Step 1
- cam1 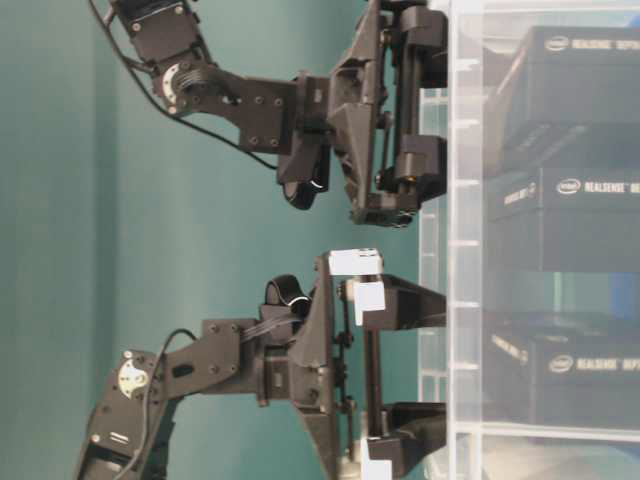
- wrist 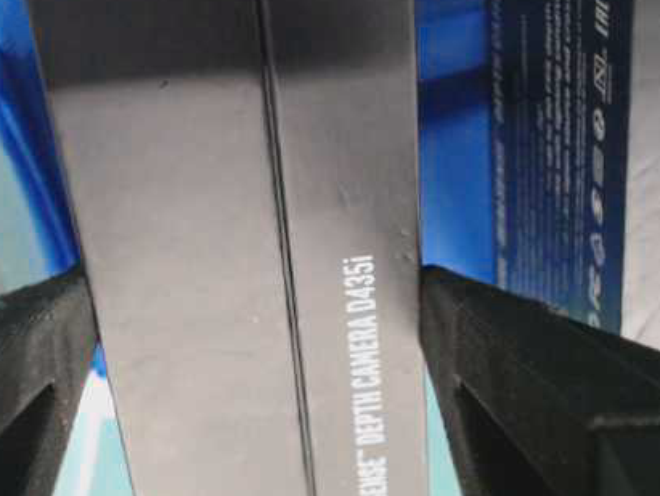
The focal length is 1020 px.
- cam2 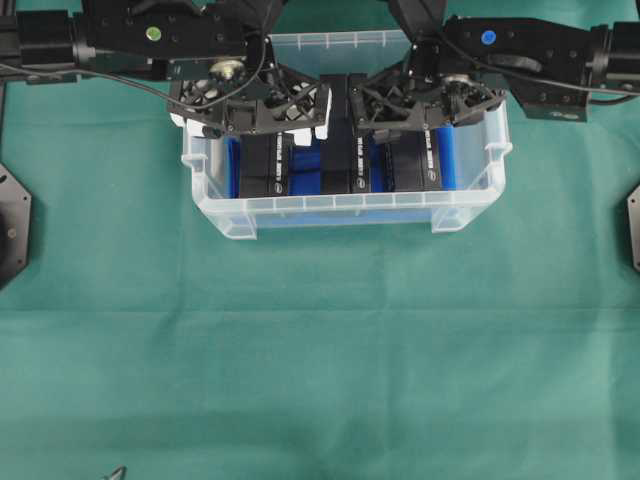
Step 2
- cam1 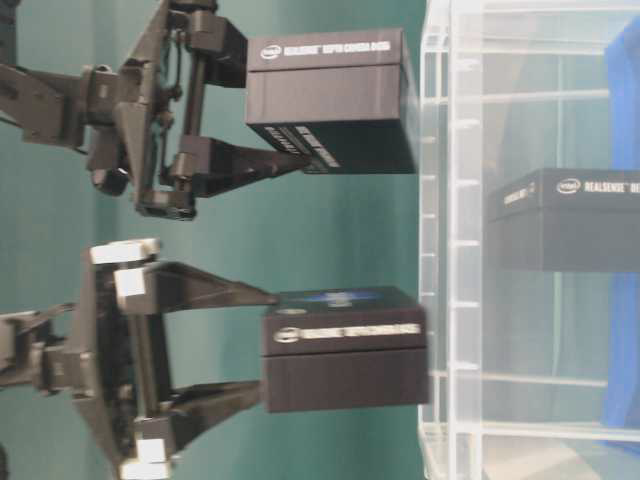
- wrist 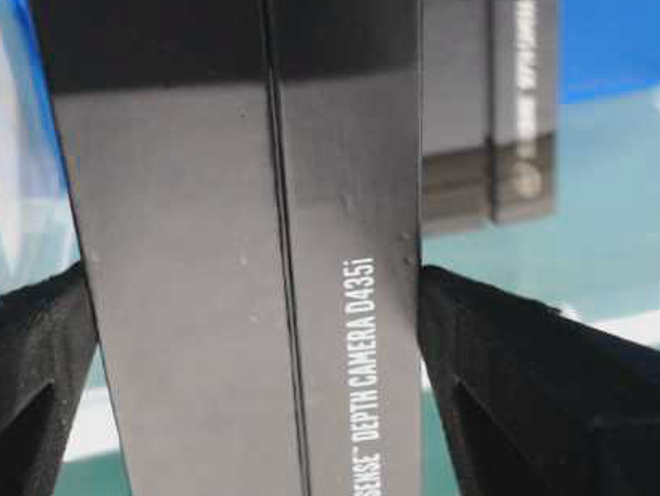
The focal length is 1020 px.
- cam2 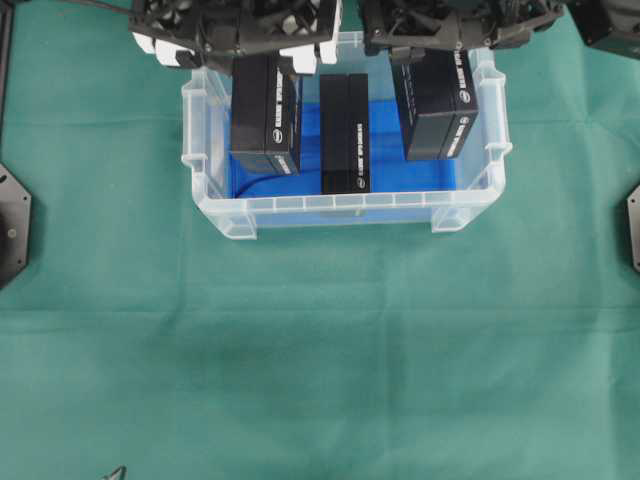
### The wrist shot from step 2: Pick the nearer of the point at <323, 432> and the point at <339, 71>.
point at <339, 71>

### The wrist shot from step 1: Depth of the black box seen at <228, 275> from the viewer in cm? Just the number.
15.3

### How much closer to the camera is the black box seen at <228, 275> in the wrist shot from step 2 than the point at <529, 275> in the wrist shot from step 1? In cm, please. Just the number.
8.7

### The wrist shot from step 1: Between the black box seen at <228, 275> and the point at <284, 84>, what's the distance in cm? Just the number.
3.1

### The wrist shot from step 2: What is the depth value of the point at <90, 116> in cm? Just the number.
14.0

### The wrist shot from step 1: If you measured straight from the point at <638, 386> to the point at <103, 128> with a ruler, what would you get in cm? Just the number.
7.8

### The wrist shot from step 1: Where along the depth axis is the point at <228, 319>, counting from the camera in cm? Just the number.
15.6

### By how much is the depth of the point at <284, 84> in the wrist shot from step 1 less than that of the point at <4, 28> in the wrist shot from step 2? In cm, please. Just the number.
19.0

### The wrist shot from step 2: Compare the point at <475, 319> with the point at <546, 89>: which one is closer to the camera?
point at <475, 319>

